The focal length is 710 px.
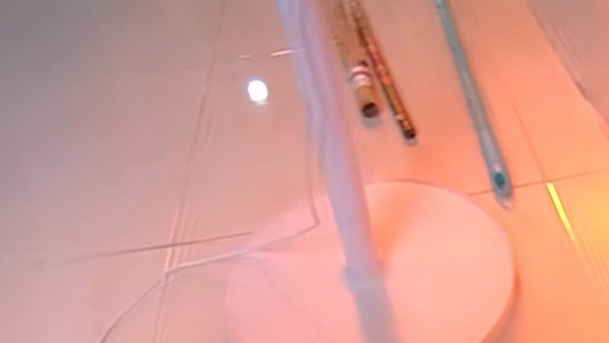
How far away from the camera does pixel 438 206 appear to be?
0.906 m

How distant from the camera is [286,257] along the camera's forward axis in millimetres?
868

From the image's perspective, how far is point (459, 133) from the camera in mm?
992

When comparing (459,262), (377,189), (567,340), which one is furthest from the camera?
(377,189)

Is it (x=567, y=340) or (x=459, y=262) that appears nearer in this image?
(x=567, y=340)

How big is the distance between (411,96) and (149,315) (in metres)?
0.696

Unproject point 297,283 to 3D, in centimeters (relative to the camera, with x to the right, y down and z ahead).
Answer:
(-0.8, 13.1, 83.6)

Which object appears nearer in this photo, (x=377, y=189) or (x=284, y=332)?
(x=284, y=332)

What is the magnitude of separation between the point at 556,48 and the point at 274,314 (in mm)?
680

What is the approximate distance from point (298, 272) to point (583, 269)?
33.4cm

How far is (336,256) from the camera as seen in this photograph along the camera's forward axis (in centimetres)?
84.6

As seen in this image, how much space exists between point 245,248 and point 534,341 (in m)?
0.370

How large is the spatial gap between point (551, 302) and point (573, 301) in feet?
0.078

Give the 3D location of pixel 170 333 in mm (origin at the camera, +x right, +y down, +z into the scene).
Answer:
(-158, 193, 868)

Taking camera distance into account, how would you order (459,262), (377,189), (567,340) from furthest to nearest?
(377,189) > (459,262) > (567,340)

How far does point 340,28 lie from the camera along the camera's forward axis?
4.494ft

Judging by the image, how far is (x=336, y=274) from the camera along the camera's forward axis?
0.822 m

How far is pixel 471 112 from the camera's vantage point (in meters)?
0.985

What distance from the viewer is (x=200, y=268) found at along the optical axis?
0.919 m

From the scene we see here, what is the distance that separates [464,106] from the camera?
100.6 centimetres

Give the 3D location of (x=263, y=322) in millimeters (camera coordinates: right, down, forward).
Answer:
(-46, 171, 813)

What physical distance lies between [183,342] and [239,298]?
80 millimetres

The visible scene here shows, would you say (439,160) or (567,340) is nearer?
(567,340)
